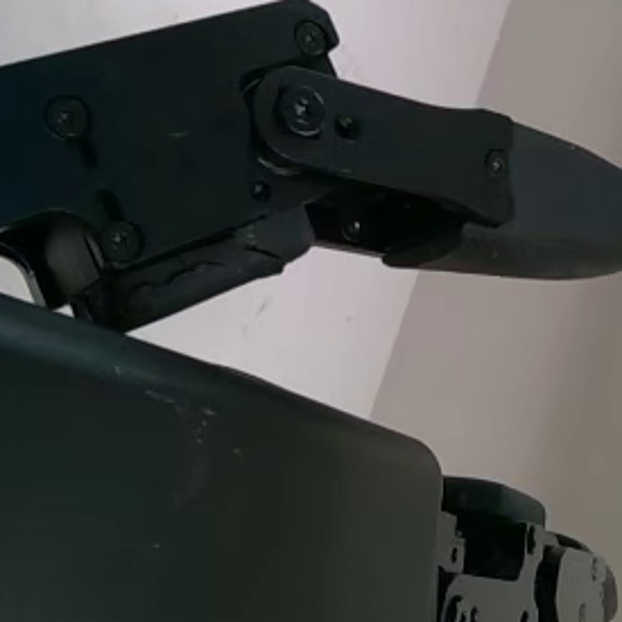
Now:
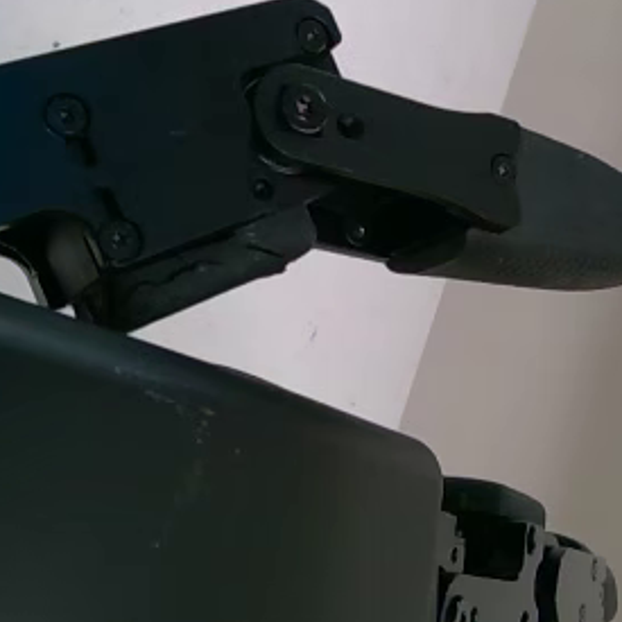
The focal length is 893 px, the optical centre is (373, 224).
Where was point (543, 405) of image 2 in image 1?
[544, 327]
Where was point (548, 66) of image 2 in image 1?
out of view
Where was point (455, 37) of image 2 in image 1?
out of view
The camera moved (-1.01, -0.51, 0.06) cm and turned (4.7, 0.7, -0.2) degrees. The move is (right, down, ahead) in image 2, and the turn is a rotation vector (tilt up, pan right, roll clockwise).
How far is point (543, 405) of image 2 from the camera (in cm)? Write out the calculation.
Same point in image 1: (544, 327)
Lens distortion: small
With the camera's turn undone = (544, 327) rotated by (-4.7, -0.7, 0.2) degrees = (534, 402)
Shift in x = 534 − 543 = -9 px, too small to triangulate
Depth ≈ 98.3 cm
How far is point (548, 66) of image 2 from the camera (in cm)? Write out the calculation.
Same point in image 1: out of view, so can't triangulate
Depth ≈ 114.5 cm
